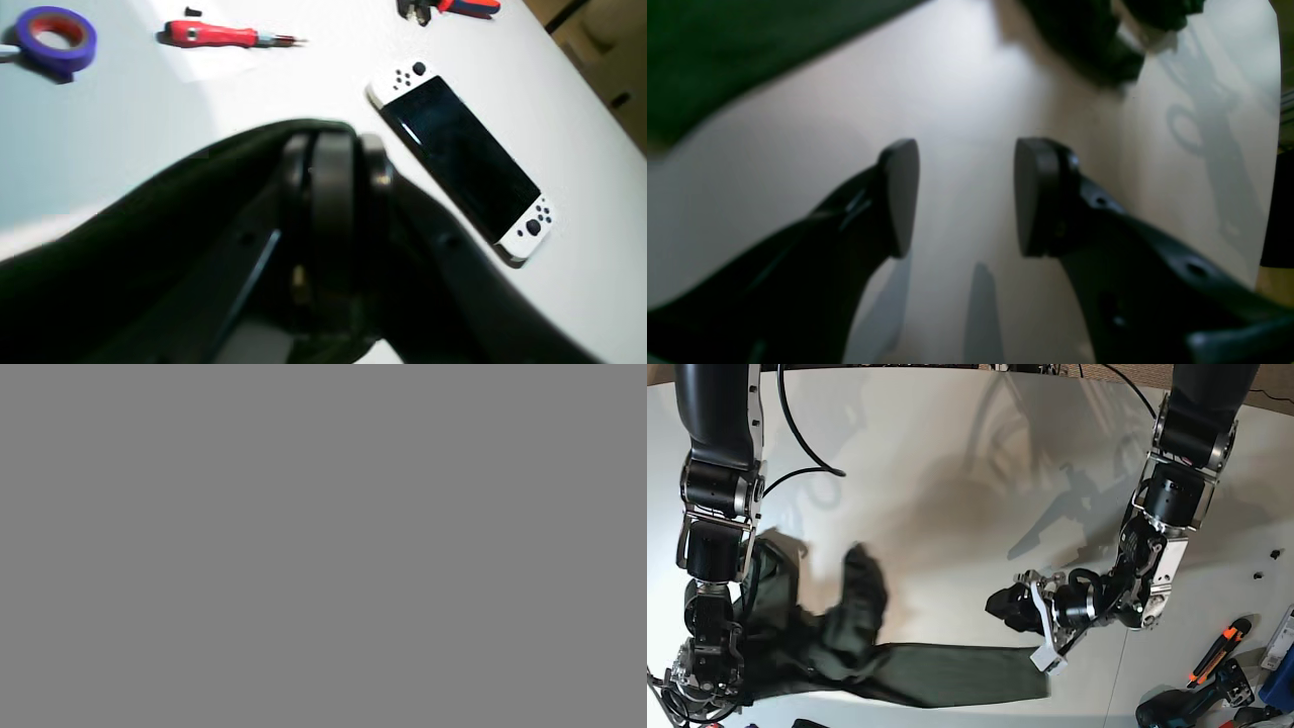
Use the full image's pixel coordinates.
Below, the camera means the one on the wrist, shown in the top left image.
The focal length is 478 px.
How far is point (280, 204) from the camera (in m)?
0.092
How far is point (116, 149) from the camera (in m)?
0.329
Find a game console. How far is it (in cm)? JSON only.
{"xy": [461, 158], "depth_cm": 49.3}
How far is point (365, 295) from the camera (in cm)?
9.9
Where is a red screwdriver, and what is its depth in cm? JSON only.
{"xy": [218, 36], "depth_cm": 41.7}
